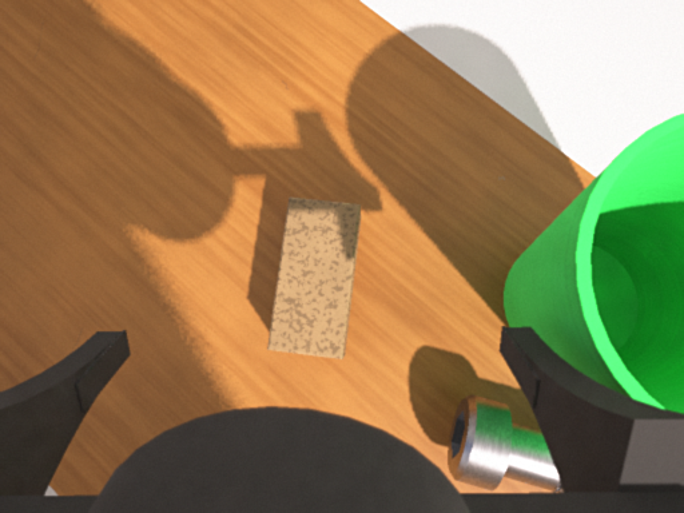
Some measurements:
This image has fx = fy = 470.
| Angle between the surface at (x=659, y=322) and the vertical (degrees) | 7 deg |
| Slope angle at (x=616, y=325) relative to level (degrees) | 0 deg |
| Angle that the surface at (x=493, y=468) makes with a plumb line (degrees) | 70 deg |
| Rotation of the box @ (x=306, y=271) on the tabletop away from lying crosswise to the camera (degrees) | 83 deg |
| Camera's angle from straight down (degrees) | 9 deg |
